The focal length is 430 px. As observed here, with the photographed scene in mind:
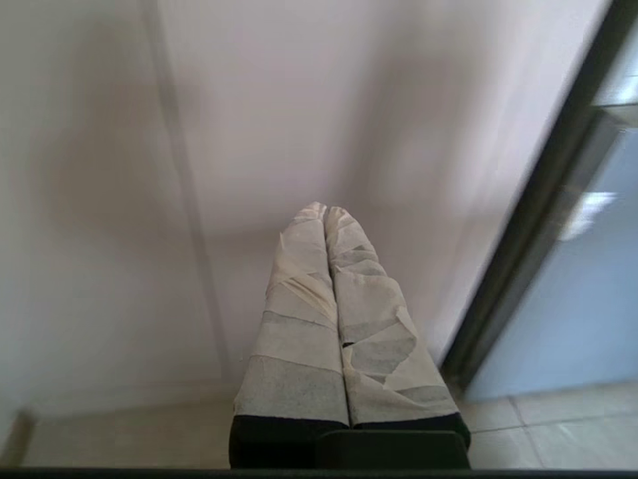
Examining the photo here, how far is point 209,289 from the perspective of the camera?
0.760 meters

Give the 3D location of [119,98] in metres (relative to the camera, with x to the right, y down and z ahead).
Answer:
(-0.235, -0.165, 0.496)

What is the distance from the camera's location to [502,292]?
0.877 metres

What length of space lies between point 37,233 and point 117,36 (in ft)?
1.050

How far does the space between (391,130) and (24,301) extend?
2.097 feet

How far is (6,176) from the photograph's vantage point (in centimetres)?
53.2

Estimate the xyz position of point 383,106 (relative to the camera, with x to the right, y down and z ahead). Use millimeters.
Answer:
(79, -171, 574)

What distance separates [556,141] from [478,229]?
17.8 cm

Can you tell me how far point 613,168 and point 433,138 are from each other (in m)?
0.234

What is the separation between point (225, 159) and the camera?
582mm

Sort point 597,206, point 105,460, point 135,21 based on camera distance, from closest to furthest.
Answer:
point 135,21 < point 597,206 < point 105,460

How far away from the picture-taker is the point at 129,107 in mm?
506

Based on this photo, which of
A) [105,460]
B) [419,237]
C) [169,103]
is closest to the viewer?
[169,103]

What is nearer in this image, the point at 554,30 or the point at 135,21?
the point at 135,21

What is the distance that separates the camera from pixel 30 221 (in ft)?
1.922

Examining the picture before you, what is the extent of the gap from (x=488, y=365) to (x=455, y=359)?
11.8 centimetres

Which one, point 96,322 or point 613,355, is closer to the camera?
point 96,322

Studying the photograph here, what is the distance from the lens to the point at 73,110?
0.493 meters

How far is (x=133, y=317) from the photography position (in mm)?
771

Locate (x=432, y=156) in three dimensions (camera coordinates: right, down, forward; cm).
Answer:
(15.9, -12.1, 64.8)

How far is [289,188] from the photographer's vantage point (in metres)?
0.637

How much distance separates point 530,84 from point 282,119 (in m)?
0.326

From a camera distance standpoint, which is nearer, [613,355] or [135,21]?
[135,21]
